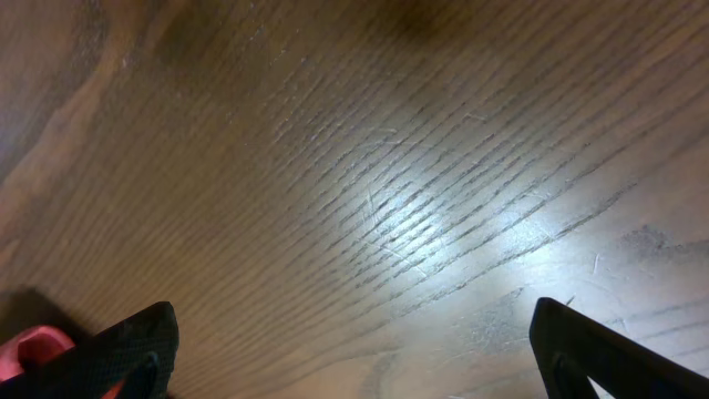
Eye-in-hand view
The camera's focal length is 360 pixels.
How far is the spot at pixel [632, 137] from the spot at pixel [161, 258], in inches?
8.4
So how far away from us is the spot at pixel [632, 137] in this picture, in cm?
12.7
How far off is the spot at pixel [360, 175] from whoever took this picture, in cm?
14.7
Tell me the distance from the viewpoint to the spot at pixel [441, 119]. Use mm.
133
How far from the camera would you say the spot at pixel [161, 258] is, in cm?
18.4
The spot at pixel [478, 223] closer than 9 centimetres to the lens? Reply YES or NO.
NO
